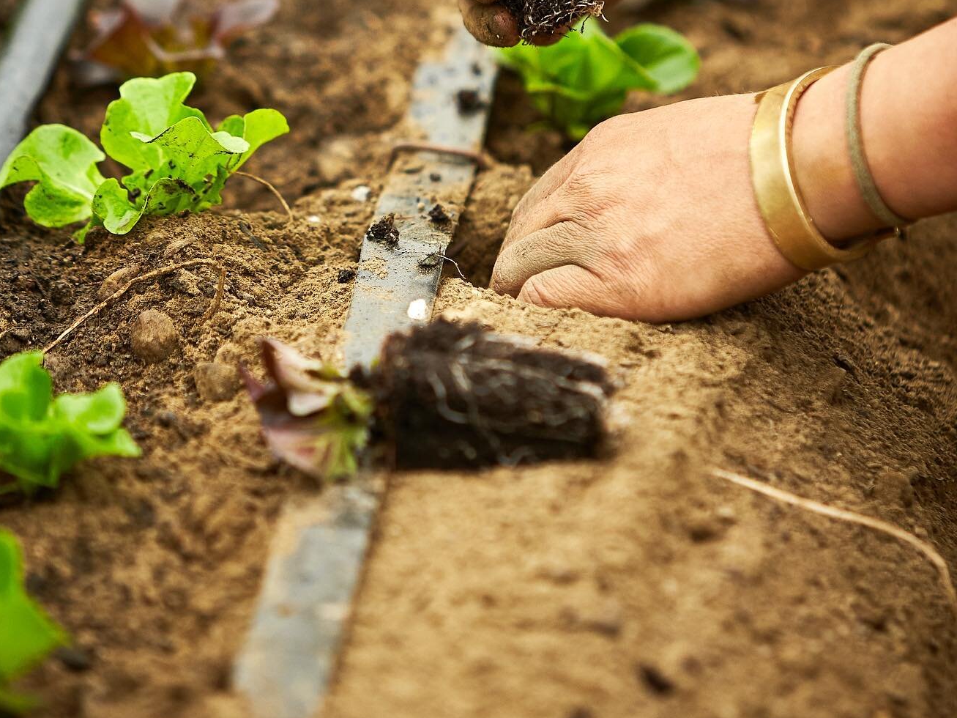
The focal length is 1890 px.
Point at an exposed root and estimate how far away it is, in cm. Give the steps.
Position in the image: (124, 292)
Endpoints: (42, 349), (207, 256)
Size in pixels = √((207 − 42)² + (349 − 256)²) = 189 px
Actual size ≈ 6.2 cm
Distance = focal length × actual size / size in pixels = 1890 × 6.2 / 189 = 62.0 cm
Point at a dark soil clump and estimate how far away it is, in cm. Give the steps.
Position in the image: (487, 398)
Endpoints: (370, 388), (602, 412)
Size in pixels = √((602 − 370)² + (412 − 388)²) = 233 px
Actual size ≈ 6.8 cm
Distance = focal length × actual size / size in pixels = 1890 × 6.8 / 233 = 55.2 cm
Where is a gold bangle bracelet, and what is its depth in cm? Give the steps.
Position in the image: (786, 187)
Endpoints: (765, 91), (818, 268)
Size in pixels = √((818 − 765)² + (268 − 91)²) = 185 px
Actual size ≈ 5.6 cm
Distance = focal length × actual size / size in pixels = 1890 × 5.6 / 185 = 57.2 cm
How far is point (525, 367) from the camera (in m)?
0.553
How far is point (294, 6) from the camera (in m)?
0.818
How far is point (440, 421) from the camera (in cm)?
54.8
